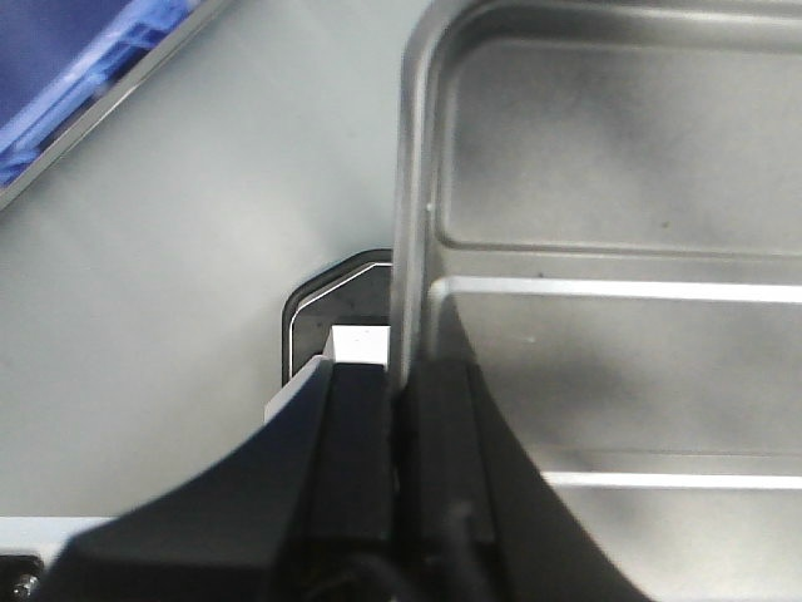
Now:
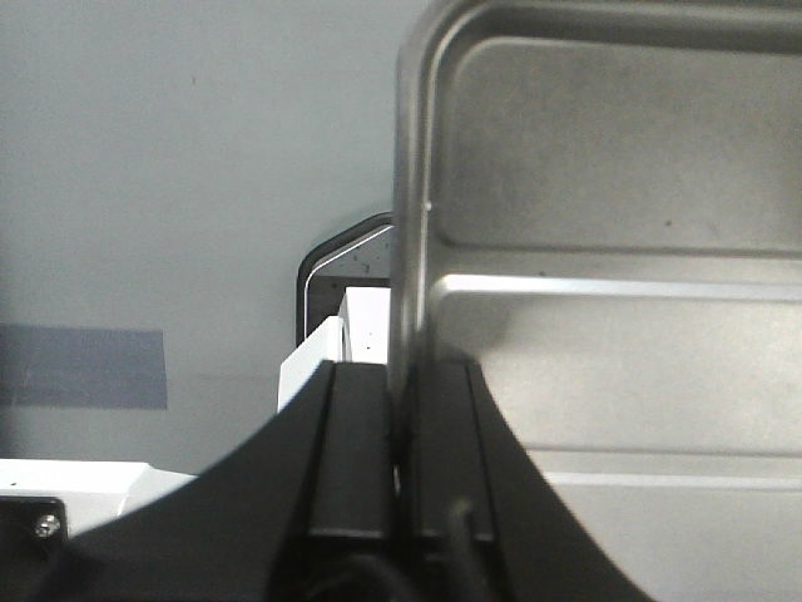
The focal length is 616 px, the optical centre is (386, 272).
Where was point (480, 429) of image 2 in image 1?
on the gripper
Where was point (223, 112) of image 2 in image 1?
[194, 161]
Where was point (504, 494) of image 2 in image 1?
on the gripper
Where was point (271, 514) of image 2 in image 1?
on the gripper
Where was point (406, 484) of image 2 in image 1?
on the gripper
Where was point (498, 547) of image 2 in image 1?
on the gripper
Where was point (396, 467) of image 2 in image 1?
on the gripper
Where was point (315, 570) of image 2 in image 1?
on the gripper
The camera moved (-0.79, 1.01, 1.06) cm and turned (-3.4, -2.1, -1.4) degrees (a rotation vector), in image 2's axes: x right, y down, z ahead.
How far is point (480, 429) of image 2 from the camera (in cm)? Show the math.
In image 1: it moves with the camera, so can't triangulate
Depth ~ 9.5 cm
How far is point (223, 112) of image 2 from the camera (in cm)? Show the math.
In image 1: (194, 161)
Lens distortion: small
Without the rotation = (194, 161) rotated by (3.4, 2.1, 1.4) degrees = (219, 120)
Parallax in y = 120 - 112 = 8 px, too small to triangulate
Depth ~ 92.0 cm
